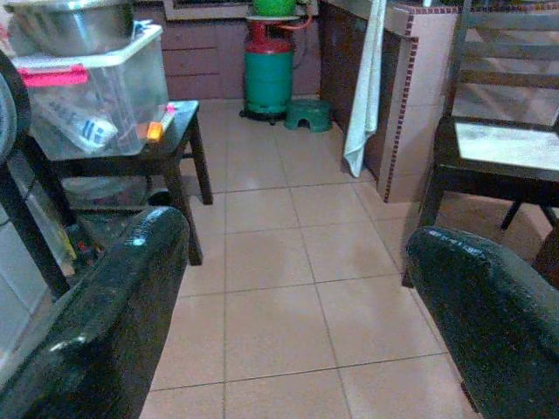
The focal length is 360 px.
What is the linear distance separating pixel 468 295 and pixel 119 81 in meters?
0.85

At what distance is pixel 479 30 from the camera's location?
1003 mm

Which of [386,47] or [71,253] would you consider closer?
[71,253]

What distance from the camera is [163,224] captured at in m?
0.09

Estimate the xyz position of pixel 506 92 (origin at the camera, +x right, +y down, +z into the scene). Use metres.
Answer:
(0.735, -0.385, 1.167)

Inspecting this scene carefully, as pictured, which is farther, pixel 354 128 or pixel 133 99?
pixel 354 128

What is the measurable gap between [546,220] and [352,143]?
0.77 metres

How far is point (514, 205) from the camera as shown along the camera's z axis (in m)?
1.22

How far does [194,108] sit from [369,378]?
2.979 ft

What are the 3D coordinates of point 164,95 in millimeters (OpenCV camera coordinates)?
(-363, -347, 1079)

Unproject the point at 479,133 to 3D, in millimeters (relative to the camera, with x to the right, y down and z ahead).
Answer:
(524, -204, 948)

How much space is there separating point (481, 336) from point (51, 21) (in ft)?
3.01

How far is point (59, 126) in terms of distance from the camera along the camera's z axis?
809 mm

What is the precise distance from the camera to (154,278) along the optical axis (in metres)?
0.07

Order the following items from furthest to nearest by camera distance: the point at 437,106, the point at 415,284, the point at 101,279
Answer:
1. the point at 437,106
2. the point at 415,284
3. the point at 101,279

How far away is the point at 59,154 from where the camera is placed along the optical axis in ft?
2.78

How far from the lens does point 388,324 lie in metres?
0.94

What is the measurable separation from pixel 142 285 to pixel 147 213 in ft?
0.09

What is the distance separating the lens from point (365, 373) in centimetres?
84.1

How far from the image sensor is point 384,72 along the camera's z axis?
1254mm

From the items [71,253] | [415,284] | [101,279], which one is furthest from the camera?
[71,253]

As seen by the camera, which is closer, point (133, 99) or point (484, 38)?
point (133, 99)

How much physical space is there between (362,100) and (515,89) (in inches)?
19.49
